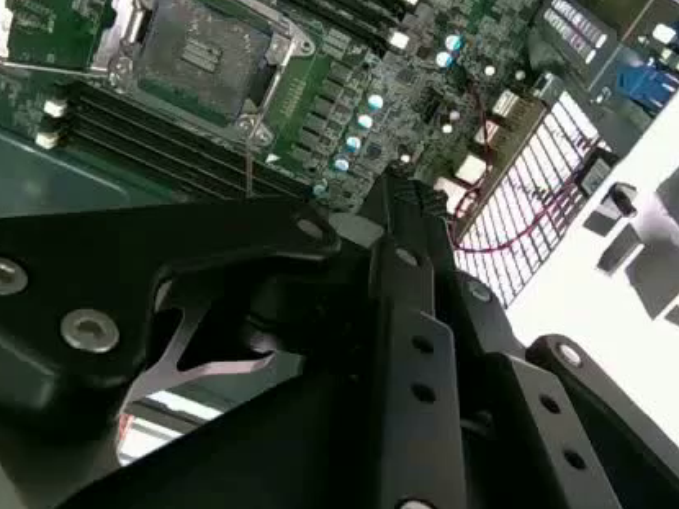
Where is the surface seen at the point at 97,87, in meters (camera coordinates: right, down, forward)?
(-0.131, -0.090, 0.353)

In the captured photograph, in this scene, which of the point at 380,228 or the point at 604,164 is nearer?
the point at 380,228

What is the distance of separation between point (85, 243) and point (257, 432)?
34 mm

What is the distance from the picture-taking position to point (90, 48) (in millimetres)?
342

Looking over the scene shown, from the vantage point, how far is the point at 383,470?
67 mm

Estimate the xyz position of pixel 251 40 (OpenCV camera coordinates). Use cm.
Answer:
(-4.5, -11.0, 33.2)

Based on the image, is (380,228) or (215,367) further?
(380,228)

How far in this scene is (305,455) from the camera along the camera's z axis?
75 millimetres

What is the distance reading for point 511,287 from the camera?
0.798 ft

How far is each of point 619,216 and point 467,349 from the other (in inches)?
5.00

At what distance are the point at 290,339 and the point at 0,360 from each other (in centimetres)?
5.0

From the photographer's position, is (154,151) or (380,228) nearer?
(380,228)

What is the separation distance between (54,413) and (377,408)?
0.035 meters

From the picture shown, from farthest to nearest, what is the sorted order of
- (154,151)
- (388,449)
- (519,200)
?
(154,151) > (519,200) > (388,449)

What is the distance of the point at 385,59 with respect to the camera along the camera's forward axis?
0.336 metres

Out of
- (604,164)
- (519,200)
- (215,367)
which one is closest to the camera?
(215,367)

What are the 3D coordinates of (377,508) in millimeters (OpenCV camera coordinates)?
(4, 24, 62)

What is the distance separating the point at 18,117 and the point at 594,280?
0.366 m

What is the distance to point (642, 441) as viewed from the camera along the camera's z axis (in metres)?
0.097

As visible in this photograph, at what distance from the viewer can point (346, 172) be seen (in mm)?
370

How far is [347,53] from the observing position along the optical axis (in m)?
0.335

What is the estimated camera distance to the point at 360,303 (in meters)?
0.107

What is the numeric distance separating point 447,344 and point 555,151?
0.681 feet
